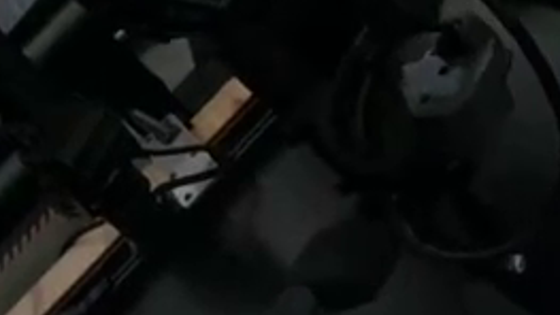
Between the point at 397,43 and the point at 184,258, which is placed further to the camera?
the point at 184,258

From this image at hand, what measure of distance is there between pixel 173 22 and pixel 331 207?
25.8 centimetres

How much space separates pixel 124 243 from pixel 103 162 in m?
0.133

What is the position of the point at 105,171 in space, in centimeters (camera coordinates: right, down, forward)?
(-15.1, 1.3, 61.2)

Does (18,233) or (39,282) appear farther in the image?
(18,233)

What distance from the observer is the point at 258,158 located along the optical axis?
2.180 feet

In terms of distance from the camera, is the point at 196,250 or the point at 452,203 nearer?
the point at 452,203

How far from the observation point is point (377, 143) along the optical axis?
33.4 centimetres

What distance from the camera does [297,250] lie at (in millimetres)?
537

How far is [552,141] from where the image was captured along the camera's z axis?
1.440 ft

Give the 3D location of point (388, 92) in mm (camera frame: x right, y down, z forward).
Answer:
(51, -30, 323)

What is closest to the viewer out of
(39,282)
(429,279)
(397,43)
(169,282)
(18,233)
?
(397,43)

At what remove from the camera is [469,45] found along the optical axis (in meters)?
0.317

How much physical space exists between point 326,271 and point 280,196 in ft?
0.929

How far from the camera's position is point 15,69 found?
0.544 m

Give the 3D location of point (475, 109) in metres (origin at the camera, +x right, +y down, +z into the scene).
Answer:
(0.088, -0.021, 0.309)

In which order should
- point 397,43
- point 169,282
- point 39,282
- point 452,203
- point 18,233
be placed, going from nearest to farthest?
1. point 397,43
2. point 452,203
3. point 169,282
4. point 39,282
5. point 18,233

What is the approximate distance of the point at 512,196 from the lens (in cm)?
43.2

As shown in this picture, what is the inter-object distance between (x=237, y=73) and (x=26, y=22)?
0.713m

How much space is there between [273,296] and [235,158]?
0.611ft

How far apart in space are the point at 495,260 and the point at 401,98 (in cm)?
12.9

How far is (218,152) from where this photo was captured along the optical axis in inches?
27.93

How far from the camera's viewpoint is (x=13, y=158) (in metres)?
0.972
